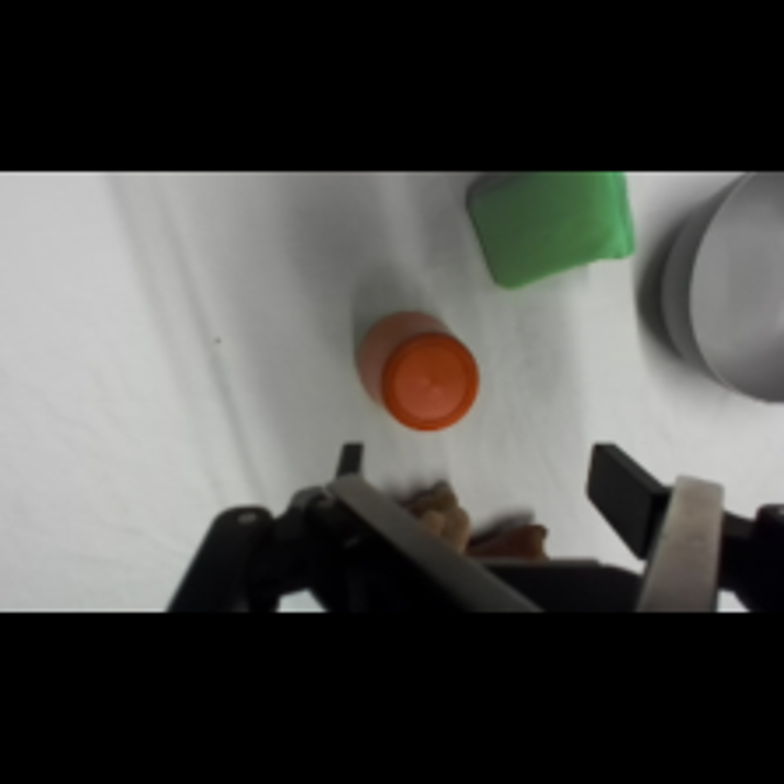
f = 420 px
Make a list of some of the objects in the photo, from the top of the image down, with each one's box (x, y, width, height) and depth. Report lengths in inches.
green block: [469, 172, 165, 118]; 11.3 in
gray bowl: [662, 172, 122, 230]; 13.7 in
orange bottle: [357, 312, 123, 118]; 9.7 in
brown toy: [402, 483, 148, 81]; 13.3 in

